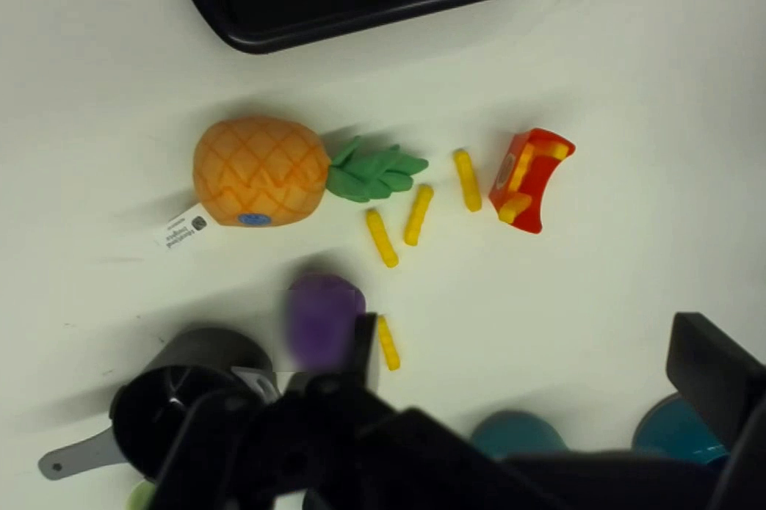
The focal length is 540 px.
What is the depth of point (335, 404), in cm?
11.0
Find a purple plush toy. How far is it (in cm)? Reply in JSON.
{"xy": [327, 299], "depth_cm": 43.3}
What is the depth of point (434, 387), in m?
0.533
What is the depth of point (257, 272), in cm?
47.4
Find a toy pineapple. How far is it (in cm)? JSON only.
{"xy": [268, 171], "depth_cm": 37.6}
